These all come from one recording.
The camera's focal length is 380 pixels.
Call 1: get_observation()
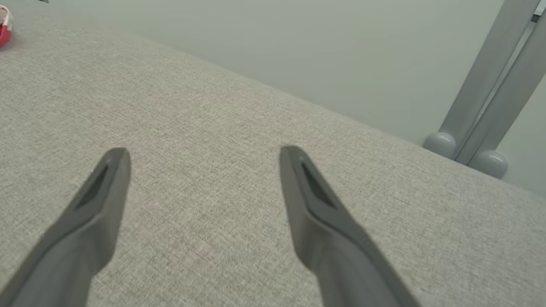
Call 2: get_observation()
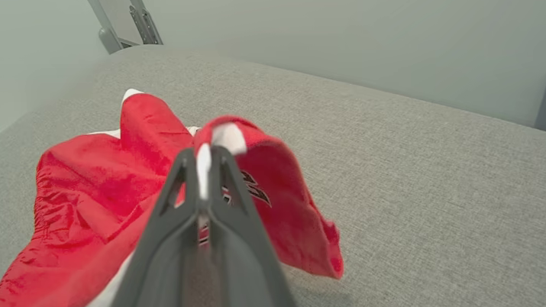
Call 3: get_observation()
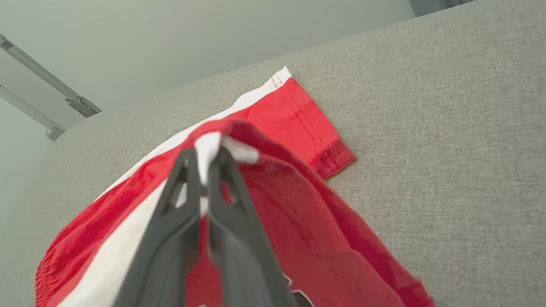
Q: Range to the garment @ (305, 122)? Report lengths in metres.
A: 0.288 m
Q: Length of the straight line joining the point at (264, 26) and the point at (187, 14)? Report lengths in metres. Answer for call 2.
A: 0.244 m
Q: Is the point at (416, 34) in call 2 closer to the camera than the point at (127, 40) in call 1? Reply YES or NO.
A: NO
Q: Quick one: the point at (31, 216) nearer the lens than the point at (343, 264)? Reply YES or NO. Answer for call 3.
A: NO
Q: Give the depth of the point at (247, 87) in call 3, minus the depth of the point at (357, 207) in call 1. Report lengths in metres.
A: 0.169 m
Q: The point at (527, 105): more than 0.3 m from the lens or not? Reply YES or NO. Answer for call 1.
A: YES
